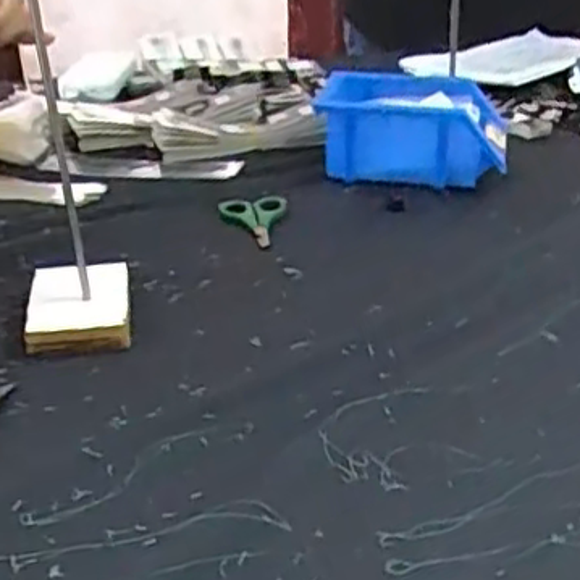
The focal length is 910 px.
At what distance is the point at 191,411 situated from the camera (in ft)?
1.819

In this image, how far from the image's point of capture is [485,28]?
1.433 m

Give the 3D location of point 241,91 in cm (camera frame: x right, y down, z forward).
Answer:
(-5.5, -22.5, 107.8)

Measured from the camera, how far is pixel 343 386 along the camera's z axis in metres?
0.575

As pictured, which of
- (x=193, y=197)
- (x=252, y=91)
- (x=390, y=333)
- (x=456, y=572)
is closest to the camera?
(x=456, y=572)

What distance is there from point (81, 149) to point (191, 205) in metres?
0.199

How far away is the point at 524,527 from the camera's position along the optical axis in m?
0.468

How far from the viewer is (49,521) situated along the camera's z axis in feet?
1.539

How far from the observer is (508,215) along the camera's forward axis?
84.6 cm

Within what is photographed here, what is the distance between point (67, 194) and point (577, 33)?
93.2cm

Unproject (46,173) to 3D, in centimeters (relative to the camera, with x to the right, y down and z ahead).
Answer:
(-24.1, -11.3, 92.6)

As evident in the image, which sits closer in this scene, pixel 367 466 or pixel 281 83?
pixel 367 466

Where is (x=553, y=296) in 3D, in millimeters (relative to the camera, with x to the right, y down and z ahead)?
(200, 5, 694)

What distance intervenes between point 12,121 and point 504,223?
492 millimetres

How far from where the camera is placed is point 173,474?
507 mm

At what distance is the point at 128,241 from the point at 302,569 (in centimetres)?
40.9

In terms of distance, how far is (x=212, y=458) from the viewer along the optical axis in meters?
0.524

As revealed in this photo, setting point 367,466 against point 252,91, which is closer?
point 367,466

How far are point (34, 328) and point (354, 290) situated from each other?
23.8 cm

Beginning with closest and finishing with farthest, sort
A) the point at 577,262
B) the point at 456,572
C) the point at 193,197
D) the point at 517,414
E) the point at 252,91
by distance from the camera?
the point at 456,572 → the point at 517,414 → the point at 577,262 → the point at 193,197 → the point at 252,91

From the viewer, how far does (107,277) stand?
68.4 centimetres

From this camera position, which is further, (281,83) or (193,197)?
(281,83)

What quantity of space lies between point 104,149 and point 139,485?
57.2cm
